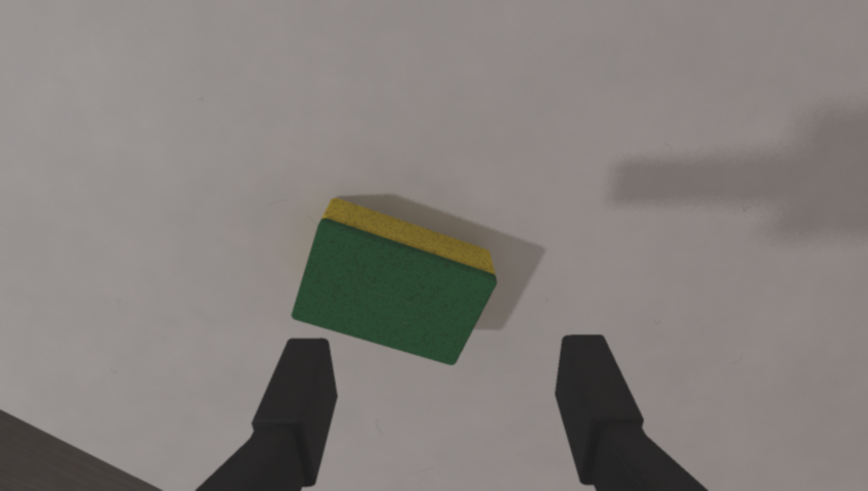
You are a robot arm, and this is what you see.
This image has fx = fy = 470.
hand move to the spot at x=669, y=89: 0.103 m to the right; 0.047 m up; 0.132 m forward.
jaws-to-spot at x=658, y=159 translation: 0.105 m to the right; 0.014 m up; 0.131 m forward.
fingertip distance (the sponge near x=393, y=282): 0.104 m.
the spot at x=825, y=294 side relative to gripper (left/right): Right.
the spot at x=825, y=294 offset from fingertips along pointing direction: 0.132 m.
